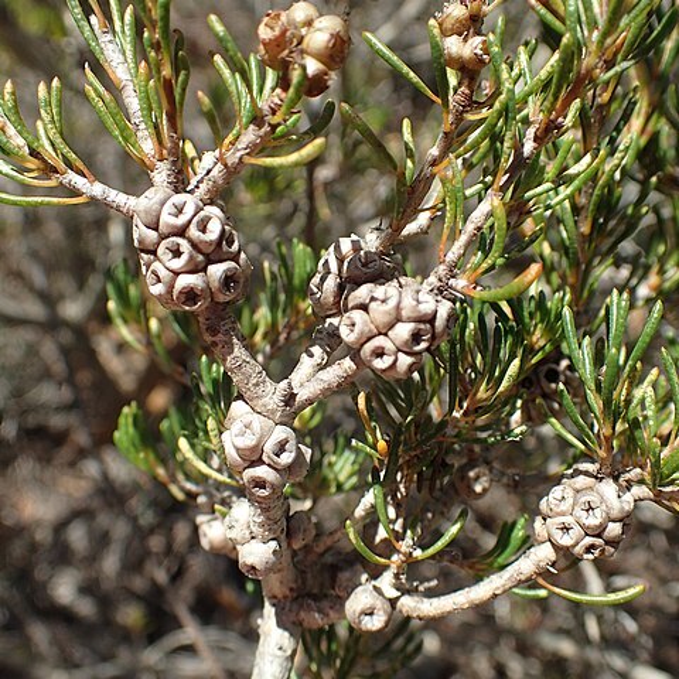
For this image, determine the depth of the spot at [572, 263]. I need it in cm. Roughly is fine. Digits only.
13
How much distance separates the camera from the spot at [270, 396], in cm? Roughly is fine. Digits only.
11
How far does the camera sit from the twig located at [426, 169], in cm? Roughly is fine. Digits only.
11
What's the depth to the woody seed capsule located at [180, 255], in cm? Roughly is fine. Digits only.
10
